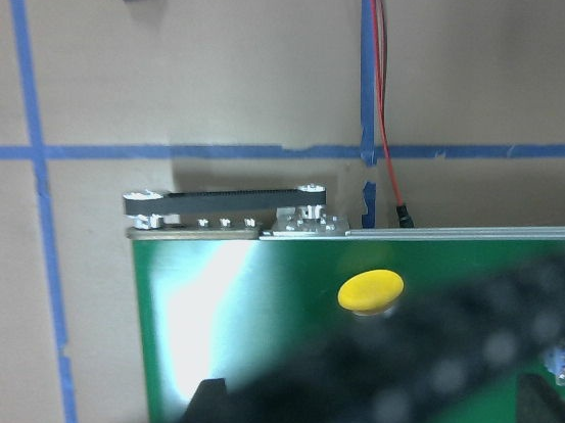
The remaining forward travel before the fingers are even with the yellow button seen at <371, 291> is 13.0cm.
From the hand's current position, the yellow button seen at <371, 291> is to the right.
